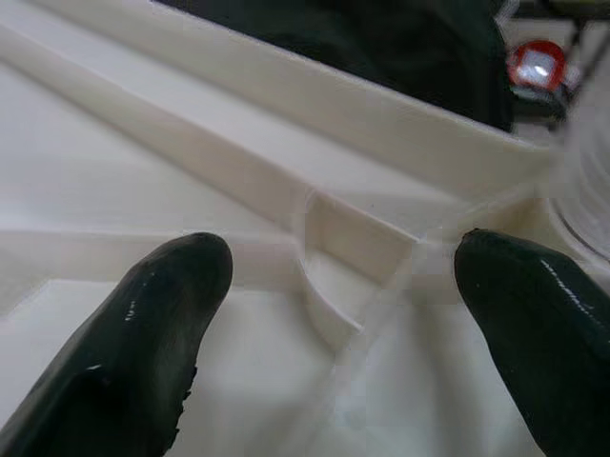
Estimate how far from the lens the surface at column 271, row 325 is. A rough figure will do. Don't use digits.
One hundred thirteen millimetres
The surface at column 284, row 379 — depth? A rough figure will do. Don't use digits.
One hundred four millimetres
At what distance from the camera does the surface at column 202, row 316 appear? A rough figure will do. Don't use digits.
Eighty-four millimetres
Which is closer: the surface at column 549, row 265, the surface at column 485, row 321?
The surface at column 549, row 265
